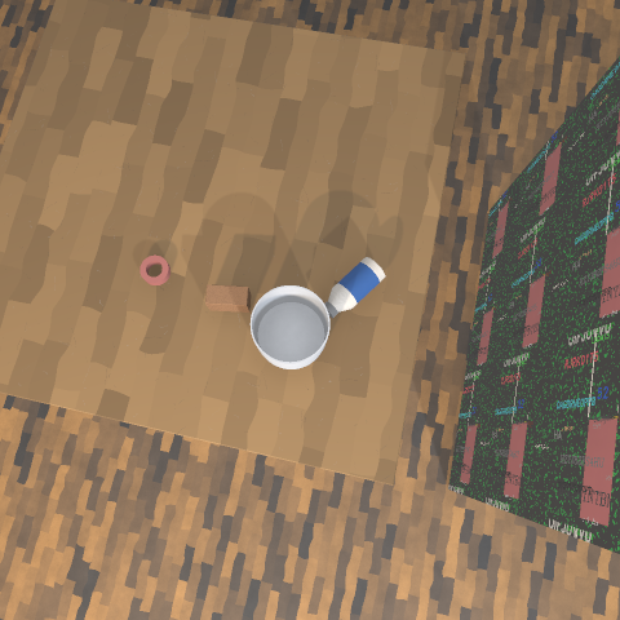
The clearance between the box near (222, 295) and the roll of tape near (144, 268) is 9 centimeters.
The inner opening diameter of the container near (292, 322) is 13 centimeters.
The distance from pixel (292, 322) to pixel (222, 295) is 14 centimeters.
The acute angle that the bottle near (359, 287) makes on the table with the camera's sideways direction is 44 degrees.
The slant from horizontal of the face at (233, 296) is 0 degrees.
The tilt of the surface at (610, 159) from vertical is 0 degrees.
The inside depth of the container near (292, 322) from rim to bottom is 10 centimeters.
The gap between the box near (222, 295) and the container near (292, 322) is 2 centimeters.
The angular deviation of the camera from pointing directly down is 13 degrees.
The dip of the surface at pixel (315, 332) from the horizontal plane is 1 degree.
